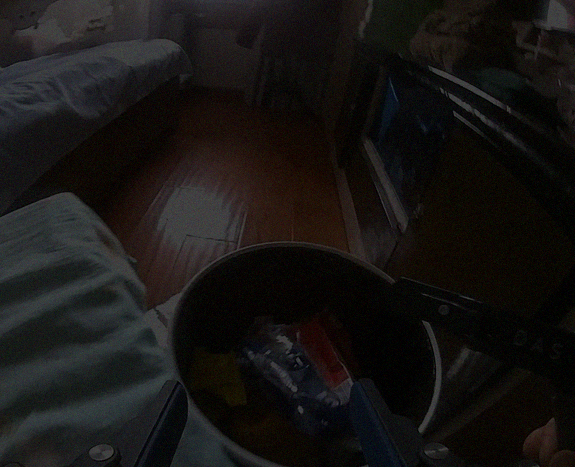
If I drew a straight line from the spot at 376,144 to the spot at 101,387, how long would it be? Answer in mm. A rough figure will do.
1054
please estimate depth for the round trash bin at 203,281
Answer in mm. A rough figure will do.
266
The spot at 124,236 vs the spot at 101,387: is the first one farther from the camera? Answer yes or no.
Yes
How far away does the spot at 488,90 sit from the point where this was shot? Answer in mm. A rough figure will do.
622
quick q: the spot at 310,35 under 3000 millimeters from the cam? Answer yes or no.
Yes
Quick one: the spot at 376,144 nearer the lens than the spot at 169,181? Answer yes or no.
Yes
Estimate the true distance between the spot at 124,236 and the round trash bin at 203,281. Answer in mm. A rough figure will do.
862
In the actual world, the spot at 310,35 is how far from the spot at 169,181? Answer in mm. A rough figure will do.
1297
